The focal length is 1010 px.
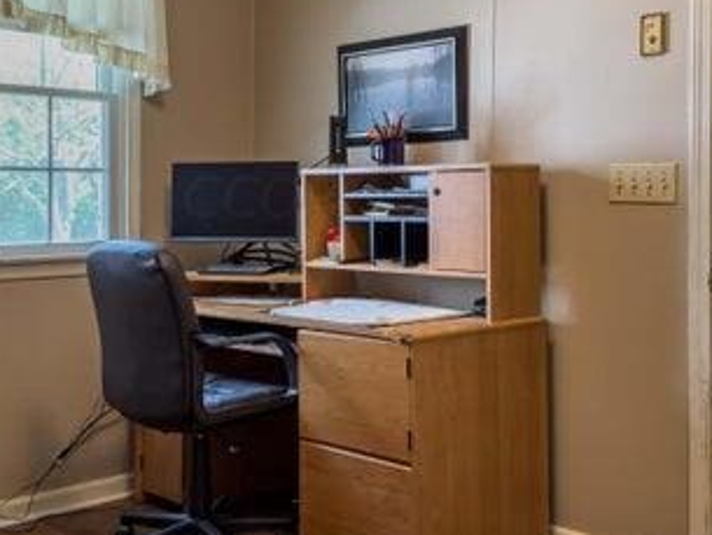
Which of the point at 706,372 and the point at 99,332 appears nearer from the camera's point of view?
the point at 706,372

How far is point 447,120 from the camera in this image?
3364 mm

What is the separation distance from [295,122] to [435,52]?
2.50ft

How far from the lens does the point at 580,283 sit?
307cm

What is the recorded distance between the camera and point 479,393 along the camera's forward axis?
292 cm

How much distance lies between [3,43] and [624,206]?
6.82ft

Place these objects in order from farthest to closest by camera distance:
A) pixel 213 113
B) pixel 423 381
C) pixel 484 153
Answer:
1. pixel 213 113
2. pixel 484 153
3. pixel 423 381

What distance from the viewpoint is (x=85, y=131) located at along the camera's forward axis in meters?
3.60

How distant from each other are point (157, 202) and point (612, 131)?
1713 millimetres

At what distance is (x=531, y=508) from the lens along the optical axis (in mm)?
3099

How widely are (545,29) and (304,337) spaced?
1.20m

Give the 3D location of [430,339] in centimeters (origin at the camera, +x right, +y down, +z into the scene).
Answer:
(20, 19, 277)

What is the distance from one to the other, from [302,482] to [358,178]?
1.05 metres

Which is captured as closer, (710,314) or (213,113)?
(710,314)

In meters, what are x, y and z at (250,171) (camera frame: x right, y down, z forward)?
(-0.38, -0.35, 3.63)

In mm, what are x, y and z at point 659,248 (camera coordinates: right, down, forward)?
(857, -56, 2890)

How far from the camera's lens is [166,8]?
3758 mm

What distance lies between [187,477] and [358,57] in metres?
1.57

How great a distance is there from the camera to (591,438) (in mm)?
3083

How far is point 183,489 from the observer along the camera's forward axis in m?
3.51

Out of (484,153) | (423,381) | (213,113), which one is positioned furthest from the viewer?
(213,113)

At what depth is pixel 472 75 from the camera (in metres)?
3.31
